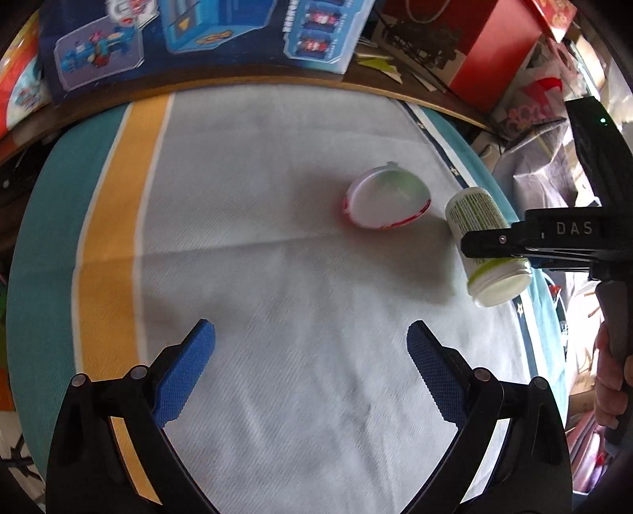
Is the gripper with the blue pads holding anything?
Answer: No, its jaws are open and there is nothing between them.
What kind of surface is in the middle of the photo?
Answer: A striped, mostly grey cloth
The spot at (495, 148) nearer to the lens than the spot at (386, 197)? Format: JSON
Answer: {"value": false}
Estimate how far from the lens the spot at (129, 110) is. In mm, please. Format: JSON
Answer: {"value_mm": 175}
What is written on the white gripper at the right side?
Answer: That gripper is black, and it reads DAS
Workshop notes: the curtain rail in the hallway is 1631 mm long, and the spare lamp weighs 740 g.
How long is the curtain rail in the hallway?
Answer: 1631 mm
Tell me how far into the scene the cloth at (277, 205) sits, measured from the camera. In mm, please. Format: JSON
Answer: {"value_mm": 166}
